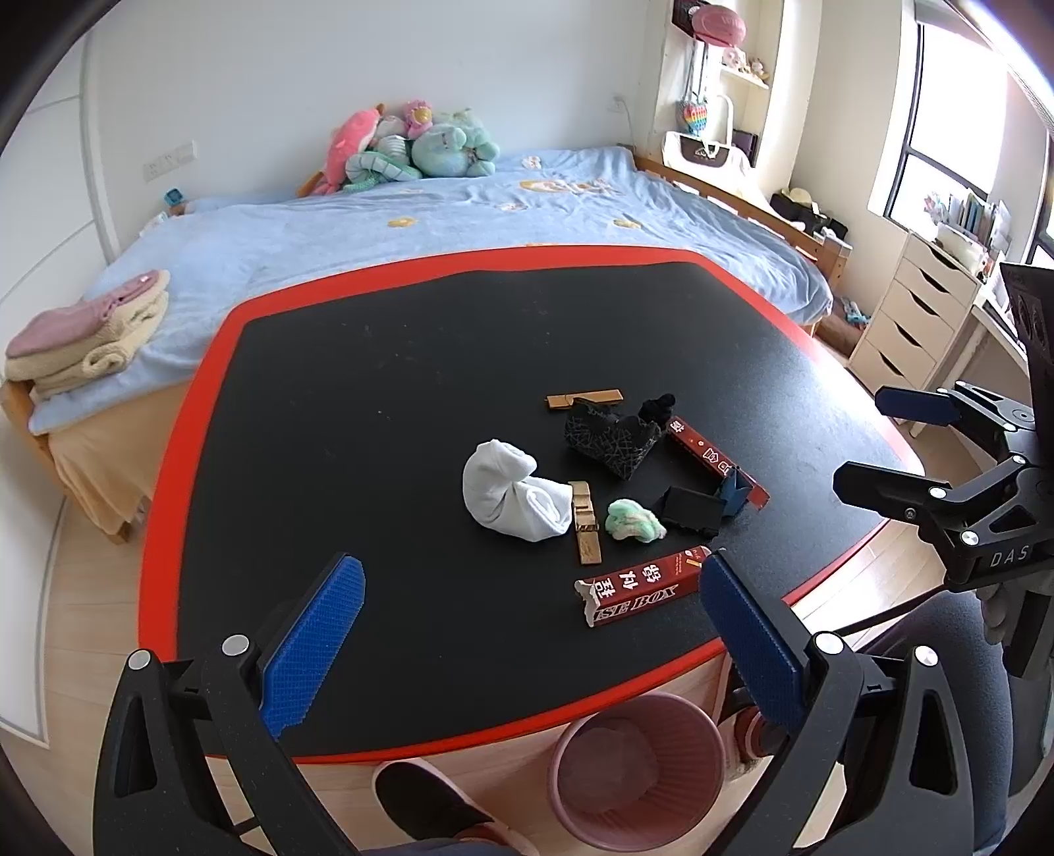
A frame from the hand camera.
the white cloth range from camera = 22.0 cm
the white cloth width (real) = 4.5 cm
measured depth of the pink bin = 45.0 cm
